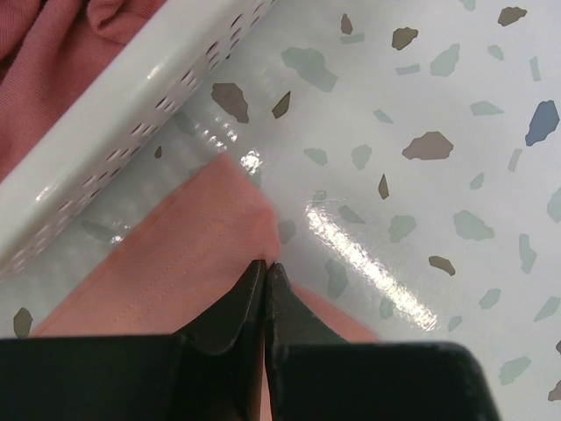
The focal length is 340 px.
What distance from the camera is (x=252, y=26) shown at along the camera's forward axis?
0.133m

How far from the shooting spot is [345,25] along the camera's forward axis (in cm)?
14.7

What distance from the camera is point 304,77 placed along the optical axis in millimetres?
148

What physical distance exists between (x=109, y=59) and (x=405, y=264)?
5.56 inches

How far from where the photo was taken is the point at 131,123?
68mm

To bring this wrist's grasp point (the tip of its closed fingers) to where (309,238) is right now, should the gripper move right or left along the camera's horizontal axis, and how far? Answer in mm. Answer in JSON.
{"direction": "right", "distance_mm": 19}

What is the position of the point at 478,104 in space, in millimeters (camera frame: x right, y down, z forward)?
(86, -48, 151)

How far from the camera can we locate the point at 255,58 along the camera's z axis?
0.147 meters

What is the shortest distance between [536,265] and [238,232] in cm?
13.9

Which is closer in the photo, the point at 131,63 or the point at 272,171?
the point at 131,63

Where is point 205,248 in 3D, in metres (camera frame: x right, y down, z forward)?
(-0.036, 0.016, 0.152)

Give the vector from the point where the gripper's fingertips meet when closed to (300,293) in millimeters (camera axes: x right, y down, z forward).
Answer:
(15, 12, 7)

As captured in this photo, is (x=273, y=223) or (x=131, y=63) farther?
(x=273, y=223)

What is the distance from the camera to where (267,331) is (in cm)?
7.8

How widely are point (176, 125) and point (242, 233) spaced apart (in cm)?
5.5

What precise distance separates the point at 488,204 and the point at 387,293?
6.1 cm

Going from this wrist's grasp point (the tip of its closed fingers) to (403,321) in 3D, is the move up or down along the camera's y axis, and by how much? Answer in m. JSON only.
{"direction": "down", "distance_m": 0.026}

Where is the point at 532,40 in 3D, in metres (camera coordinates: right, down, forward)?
(0.109, -0.076, 0.150)

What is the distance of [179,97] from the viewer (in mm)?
121

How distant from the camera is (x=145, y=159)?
149 millimetres

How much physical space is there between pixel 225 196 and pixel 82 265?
7.1 centimetres

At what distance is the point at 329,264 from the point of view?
15.4 cm

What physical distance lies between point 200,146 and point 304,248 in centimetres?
6.4

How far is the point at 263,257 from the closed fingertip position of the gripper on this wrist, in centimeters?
0.7

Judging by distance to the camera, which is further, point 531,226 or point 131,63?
point 531,226
